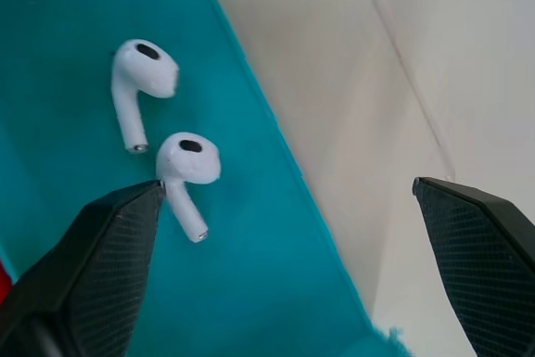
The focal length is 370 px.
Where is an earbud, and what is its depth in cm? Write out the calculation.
Position in the image: (187, 159)
Opposite edges: (188, 133), (188, 237)
Size in pixels = 237 − 133 = 104 px
Physical size ≈ 4.4 cm
Depth = focal length × physical size / size in pixels = 370 × 4.4 / 104 = 15.7 cm
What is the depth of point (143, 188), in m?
0.09
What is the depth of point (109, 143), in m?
0.16
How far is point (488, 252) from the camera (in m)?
0.07
